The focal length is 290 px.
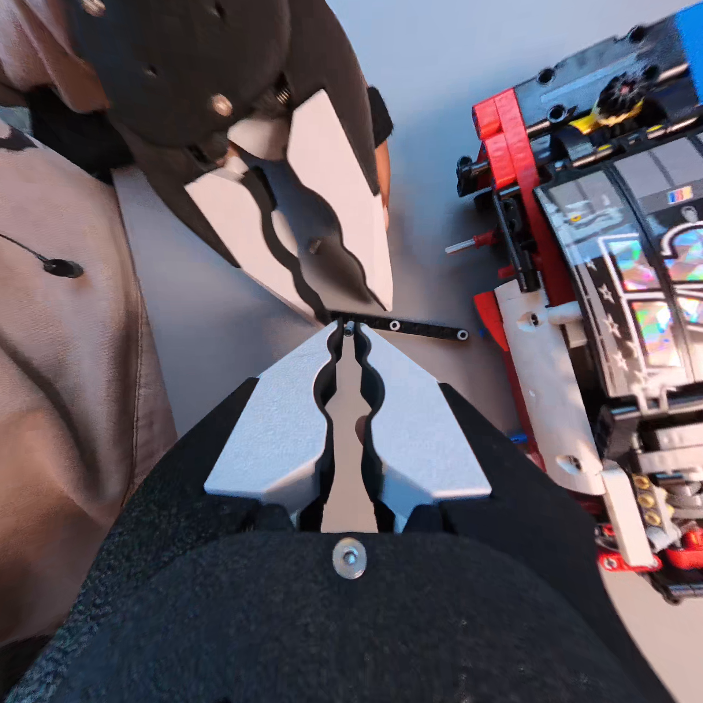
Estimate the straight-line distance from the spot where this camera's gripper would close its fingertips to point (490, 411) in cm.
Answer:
10.0

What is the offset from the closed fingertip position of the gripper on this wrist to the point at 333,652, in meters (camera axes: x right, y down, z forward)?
(-0.003, 0.055, -0.113)

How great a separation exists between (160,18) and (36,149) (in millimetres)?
202

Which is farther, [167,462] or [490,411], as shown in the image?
[490,411]

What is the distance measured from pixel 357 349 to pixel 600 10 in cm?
22.1

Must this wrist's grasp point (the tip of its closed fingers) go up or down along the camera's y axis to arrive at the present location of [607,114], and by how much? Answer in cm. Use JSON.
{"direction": "up", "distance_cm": 7.5}

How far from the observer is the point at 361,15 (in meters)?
0.19

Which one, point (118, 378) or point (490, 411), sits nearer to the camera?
point (490, 411)

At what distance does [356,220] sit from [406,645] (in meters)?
0.14

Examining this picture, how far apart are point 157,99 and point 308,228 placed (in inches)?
4.06

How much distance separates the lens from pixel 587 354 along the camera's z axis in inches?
4.96

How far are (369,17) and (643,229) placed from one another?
0.21 meters

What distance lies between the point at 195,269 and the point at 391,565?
23.8 centimetres

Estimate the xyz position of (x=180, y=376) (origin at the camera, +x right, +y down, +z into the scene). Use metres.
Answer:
(-0.134, 0.020, 0.231)

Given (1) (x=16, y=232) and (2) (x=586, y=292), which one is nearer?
(2) (x=586, y=292)

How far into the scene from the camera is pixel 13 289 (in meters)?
0.18

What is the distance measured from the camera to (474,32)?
17.0 cm

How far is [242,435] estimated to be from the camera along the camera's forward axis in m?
0.08

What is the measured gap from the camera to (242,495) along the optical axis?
63 mm

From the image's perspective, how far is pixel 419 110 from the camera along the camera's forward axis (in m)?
0.18

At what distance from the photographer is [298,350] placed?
11.0 centimetres

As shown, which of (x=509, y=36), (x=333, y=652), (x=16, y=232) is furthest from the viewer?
(x=16, y=232)

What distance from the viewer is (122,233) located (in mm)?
243

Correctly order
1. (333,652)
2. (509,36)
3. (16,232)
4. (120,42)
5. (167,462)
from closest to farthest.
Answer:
(333,652), (167,462), (120,42), (509,36), (16,232)

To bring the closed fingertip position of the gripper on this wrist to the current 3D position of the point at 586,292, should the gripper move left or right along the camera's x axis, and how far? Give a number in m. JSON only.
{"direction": "right", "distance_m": 0.081}

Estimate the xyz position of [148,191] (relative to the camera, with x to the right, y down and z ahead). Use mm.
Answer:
(-161, -127, 234)

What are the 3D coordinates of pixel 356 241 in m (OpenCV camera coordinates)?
(0.002, -0.052, 0.139)
